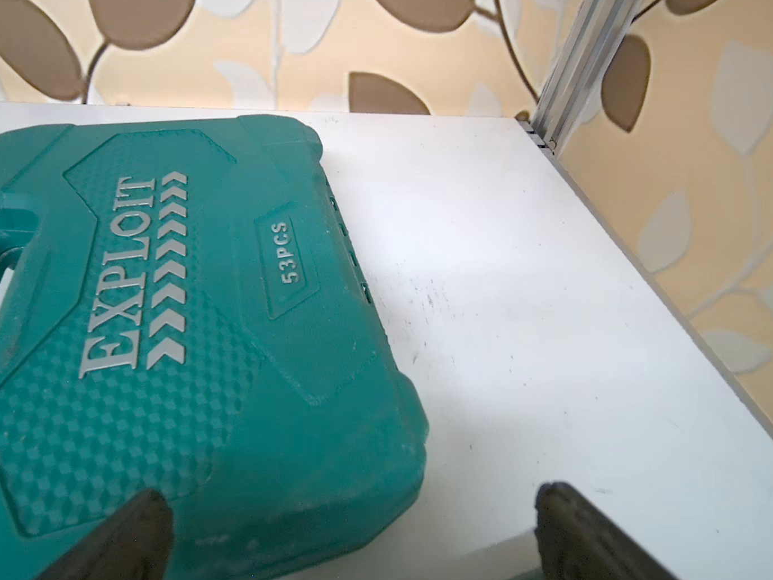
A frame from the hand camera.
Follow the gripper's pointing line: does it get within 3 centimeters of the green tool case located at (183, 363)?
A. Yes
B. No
B.
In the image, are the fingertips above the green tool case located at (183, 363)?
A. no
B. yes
A.
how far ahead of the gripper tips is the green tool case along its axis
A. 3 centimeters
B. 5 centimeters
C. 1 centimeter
B.
